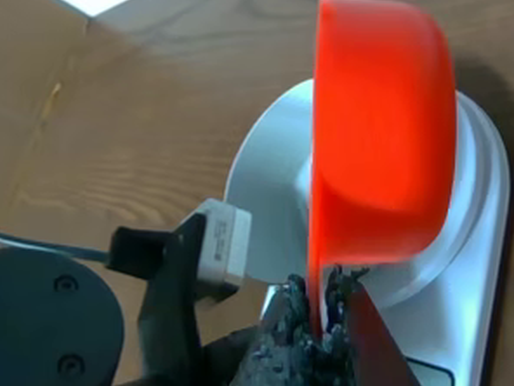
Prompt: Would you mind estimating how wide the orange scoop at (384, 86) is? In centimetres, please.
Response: About 2.4 centimetres

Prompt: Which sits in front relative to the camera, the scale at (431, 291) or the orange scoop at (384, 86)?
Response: The orange scoop

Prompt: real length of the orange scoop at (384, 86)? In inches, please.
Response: About 1.8 inches

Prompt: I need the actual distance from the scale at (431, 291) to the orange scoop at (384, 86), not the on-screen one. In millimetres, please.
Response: About 220 millimetres

